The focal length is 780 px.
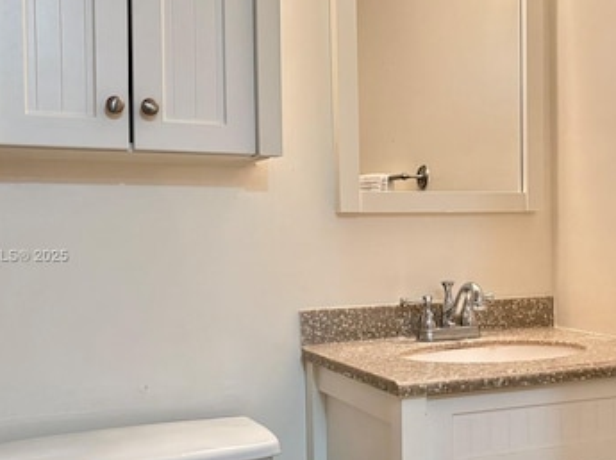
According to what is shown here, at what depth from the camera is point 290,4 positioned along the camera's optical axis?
164 centimetres

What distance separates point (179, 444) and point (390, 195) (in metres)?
0.68

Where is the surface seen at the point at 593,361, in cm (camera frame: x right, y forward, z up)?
(51, 134, -23)

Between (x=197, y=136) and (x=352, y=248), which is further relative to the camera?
(x=352, y=248)

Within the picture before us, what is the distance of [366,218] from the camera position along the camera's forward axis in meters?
1.69

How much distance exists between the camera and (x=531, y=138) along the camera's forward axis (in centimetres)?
178

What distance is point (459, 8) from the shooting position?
177 cm

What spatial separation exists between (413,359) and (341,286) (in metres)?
0.26

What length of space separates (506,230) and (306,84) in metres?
0.57

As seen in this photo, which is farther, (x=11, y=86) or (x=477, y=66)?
(x=477, y=66)

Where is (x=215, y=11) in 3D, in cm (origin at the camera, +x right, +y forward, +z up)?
(-16, 143, 39)

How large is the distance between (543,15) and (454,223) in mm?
539

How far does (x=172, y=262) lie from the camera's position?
1.56 meters

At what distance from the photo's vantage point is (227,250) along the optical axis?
1590mm

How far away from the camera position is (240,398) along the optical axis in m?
1.59

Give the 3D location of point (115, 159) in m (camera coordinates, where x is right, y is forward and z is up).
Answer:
(-0.35, 1.50, 0.13)

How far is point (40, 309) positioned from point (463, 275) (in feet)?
2.87

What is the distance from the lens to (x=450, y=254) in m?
1.74

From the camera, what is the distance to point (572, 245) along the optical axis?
173cm

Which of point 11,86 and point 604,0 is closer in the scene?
point 11,86

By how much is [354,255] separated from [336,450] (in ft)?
1.33
